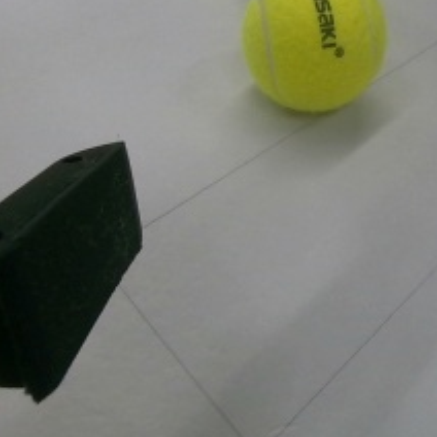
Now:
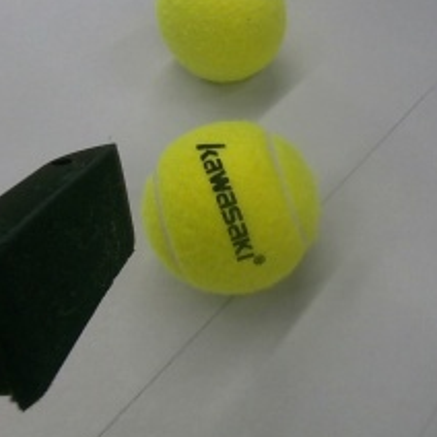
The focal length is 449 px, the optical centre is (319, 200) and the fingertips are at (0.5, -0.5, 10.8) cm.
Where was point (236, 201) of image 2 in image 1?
out of view
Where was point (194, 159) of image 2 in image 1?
out of view
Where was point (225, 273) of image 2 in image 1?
[311, 61]
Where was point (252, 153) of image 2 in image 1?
out of view
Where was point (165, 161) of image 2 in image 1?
out of view
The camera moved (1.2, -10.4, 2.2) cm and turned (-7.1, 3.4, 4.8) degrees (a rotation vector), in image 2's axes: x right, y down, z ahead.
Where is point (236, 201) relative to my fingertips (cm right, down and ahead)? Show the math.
Same point in image 1: out of view, so can't triangulate
Depth by eye ~ 14.6 cm
Right of the camera = (x - centre x) * depth / focal length = (236 - 319) * 14.6 / 449 = -2.7 cm
Down from the camera = (y - centre y) * depth / focal length = (201 - 200) * 14.6 / 449 = 0.0 cm
Offset = (right, down, depth) - fingertips = (-2.7, 0.0, 14.6) - (0.5, -0.5, 10.8) = (-3.2, 0.5, 3.8) cm
Between the fingers? no
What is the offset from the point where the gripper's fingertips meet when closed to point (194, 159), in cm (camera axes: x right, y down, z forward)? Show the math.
Same point in image 1: out of view, so can't triangulate
Depth by eye ~ 15.0 cm
Right of the camera = (x - centre x) * depth / focal length = (194 - 319) * 15.0 / 449 = -4.2 cm
Down from the camera = (y - centre y) * depth / focal length = (159 - 200) * 15.0 / 449 = -1.4 cm
Offset = (right, down, depth) - fingertips = (-4.2, -1.4, 15.0) - (0.5, -0.5, 10.8) = (-4.7, -0.9, 4.2) cm
Between the fingers? no
